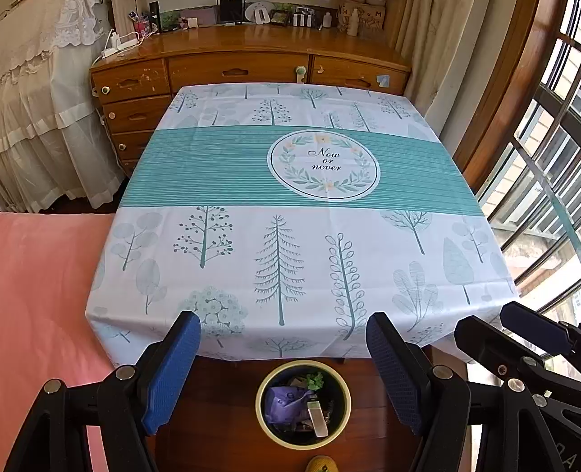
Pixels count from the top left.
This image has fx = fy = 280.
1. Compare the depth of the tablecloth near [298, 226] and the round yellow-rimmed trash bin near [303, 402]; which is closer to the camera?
Pretty sure it's the tablecloth.
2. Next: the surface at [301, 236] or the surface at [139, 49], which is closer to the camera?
Should be the surface at [301, 236].
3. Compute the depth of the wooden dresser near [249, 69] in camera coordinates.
About 82.1 centimetres from the camera.
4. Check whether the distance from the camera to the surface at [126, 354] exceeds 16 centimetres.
yes
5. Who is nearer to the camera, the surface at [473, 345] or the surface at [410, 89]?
The surface at [473, 345] is closer.
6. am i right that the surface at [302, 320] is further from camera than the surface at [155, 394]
yes
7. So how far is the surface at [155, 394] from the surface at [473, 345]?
I'd say 14.7 centimetres.
